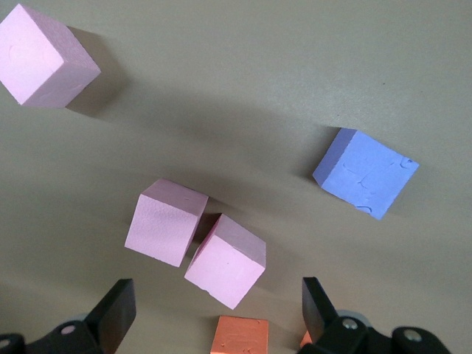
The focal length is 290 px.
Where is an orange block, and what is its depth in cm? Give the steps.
Location: (238, 335)
Opposite edges: (215, 334), (268, 334)
Apparent span = 268 - 215 = 53 px
True span: about 6.2 cm
Depth = focal length * true span / apparent span = 290 * 6.2 / 53 = 33.9 cm
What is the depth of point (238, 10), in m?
0.282
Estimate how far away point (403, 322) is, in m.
0.338
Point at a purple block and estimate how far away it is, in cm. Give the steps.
Location: (361, 171)
Opposite edges: (327, 151), (399, 192)
Apparent span = sqrt((399 - 327)^2 + (192 - 151)^2) = 83 px
True span: about 7.5 cm
Depth = focal length * true span / apparent span = 290 * 7.5 / 83 = 26.2 cm
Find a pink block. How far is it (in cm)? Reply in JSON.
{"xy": [169, 208], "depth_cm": 26.9}
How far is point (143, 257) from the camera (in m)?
0.356
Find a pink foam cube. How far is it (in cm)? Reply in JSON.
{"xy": [226, 265], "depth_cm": 28.0}
